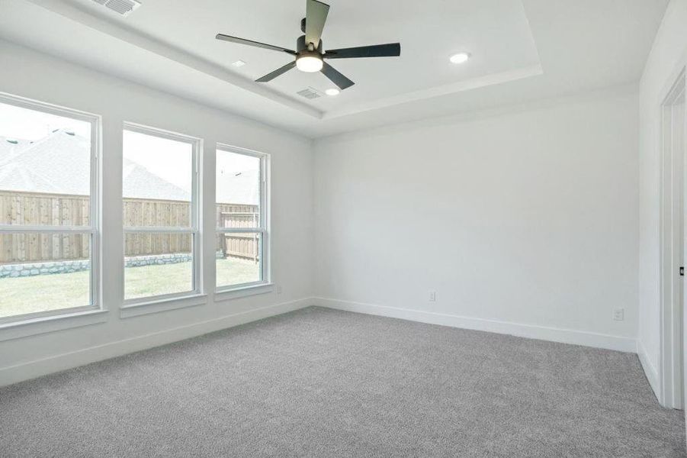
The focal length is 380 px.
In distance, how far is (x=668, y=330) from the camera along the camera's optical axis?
104 inches

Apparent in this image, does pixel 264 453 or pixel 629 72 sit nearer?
pixel 264 453

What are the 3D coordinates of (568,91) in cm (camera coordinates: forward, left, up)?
(396, -234, 142)

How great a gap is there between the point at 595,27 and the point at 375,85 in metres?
2.03

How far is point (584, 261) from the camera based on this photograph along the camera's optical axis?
399 centimetres

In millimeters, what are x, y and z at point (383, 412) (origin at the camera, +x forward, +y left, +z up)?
(2531, -263, -1217)

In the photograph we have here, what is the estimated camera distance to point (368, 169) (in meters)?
5.51

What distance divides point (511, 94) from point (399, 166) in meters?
1.66

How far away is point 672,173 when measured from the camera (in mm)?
2641

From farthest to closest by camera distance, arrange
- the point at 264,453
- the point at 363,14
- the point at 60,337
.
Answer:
the point at 60,337, the point at 363,14, the point at 264,453

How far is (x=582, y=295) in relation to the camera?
158 inches

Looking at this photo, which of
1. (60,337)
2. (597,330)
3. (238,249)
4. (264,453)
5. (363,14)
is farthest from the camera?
(238,249)

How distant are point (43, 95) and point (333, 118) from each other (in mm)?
3011

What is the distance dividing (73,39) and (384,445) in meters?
3.58

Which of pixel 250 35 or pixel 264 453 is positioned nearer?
pixel 264 453

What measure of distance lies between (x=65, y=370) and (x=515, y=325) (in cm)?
446

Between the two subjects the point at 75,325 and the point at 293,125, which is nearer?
the point at 75,325

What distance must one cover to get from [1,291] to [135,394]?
1403mm

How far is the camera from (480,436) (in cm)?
225

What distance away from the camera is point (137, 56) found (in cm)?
319

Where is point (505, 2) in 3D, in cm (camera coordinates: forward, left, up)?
(261, -111, 155)

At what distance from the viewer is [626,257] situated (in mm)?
3791

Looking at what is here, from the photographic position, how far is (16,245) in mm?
3102
